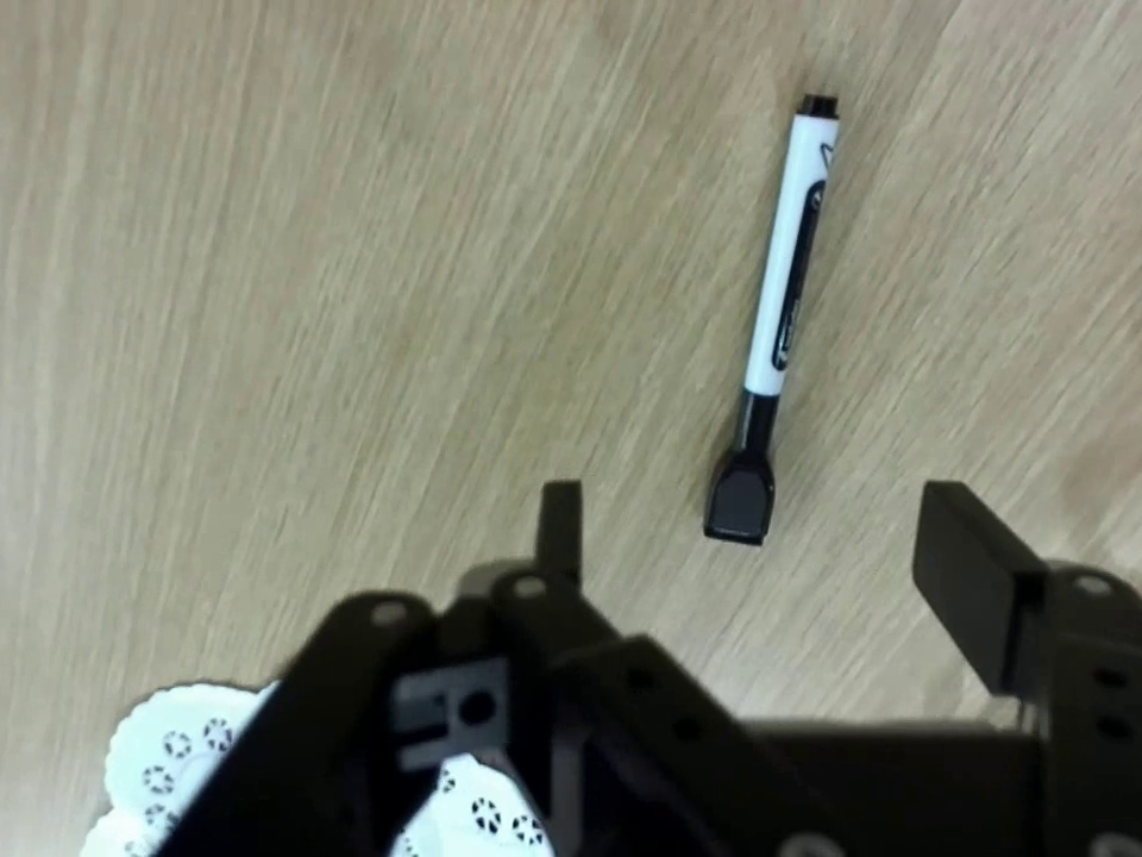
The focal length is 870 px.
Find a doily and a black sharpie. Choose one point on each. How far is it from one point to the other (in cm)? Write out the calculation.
Doily: pixel (165, 748), depth: about 31.4 cm
Black sharpie: pixel (779, 299), depth: about 21.9 cm
Offset across the image: about 24.8 cm
Depth offset = 31.4 - 21.9 = 9.5 cm
Straight-line distance = sqrt(offset across the image^2 + depth offset^2) = sqrt(24.8^2 + 9.5^2) = 26.6 cm
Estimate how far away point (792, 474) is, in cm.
24.1
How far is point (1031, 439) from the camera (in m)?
0.23
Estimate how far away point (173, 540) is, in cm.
28.2
